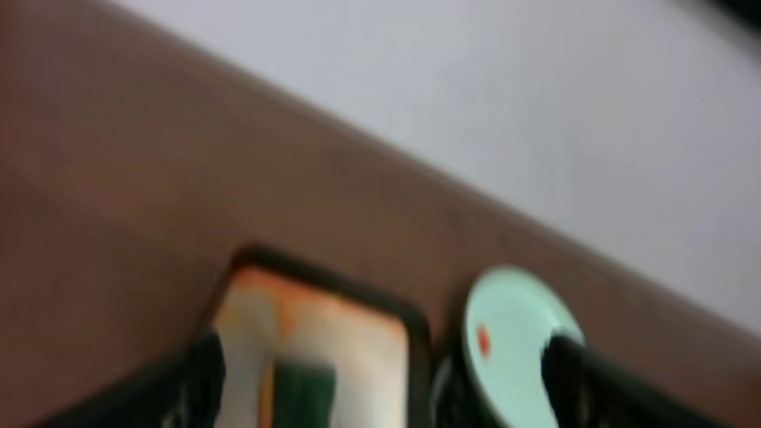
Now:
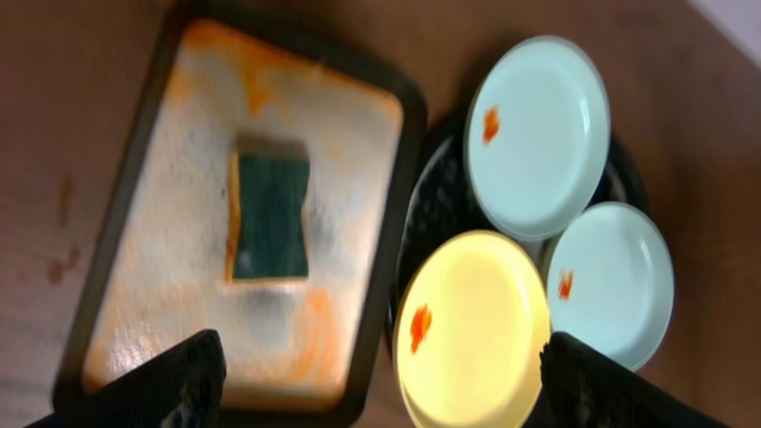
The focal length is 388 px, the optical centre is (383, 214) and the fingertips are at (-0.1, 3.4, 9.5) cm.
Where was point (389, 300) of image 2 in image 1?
out of view
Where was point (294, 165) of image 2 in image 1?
[321, 382]
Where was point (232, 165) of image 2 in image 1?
[265, 382]
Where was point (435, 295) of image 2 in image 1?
out of view
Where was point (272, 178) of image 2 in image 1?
[302, 394]
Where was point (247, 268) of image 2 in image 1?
out of view
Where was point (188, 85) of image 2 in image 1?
[231, 315]
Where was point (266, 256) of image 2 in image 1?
out of view
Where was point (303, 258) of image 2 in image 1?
out of view
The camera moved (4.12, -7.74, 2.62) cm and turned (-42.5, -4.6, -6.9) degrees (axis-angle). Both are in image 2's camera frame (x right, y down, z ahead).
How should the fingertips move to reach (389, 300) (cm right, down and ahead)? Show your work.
In image 1: out of view, so can't triangulate
Estimated depth: about 32.0 cm
Right of the camera = (x - centre x) * depth / focal length = (389 - 383) * 32.0 / 388 = 0.5 cm
Down from the camera = (y - centre y) * depth / focal length = (300 - 214) * 32.0 / 388 = 7.1 cm
Offset = (right, down, depth) - fingertips = (0.5, 7.1, 32.0) - (-0.1, 3.4, 9.5) = (0.6, 3.7, 22.5) cm
Is that point where the fingertips would close? no
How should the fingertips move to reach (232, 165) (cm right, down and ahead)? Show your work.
In image 1: (265, 382)
Lens distortion: small
With the camera's turn undone = (265, 382) rotated by (42.5, 4.6, 6.9) degrees = (300, 67)
Parallax in y = 67 - 165 = -98 px
Pixels from centre = 67 - 214 = -147 px
Depth = (focal length * move down - pixels from centre * move ahead) / parallax = (388 * (-7.74) - (-147) * 2.62) / (-98) = (-3003.12 - (-385.14)) / (-98) = -2617.98 / (-98) = 26.7 cm
Right of the camera = (x - centre x) * depth / focal length = (232 - 383) * 26.7 / 388 = -10.4 cm
Down from the camera = (y - centre y) * depth / focal length = (165 - 214) * 26.7 / 388 = -3.4 cm
Offset = (right, down, depth) - fingertips = (-10.4, -3.4, 26.7) - (-0.1, 3.4, 9.5) = (-10.3, -6.8, 17.2) cm
Is that point where the fingertips would close? no
